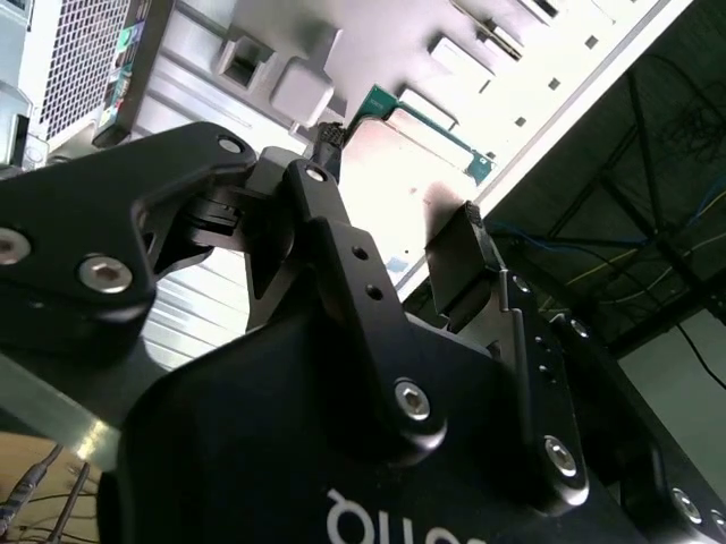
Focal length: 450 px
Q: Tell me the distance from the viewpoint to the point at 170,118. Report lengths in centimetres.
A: 40.7 centimetres
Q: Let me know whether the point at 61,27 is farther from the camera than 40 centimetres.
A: no
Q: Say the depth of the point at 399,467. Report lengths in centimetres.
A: 6.6 centimetres
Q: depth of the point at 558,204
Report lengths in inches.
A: 53.3 inches
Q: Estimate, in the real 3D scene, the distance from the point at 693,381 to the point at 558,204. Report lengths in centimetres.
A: 60.5 centimetres
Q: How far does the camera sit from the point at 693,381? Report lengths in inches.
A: 47.5 inches
